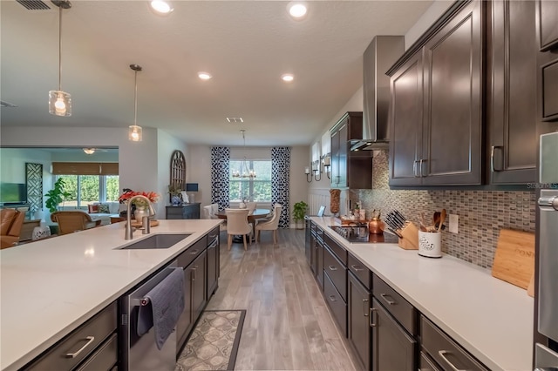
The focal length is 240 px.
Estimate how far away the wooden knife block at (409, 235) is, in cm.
180.3
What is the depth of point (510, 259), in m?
1.151
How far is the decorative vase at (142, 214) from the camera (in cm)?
243.6
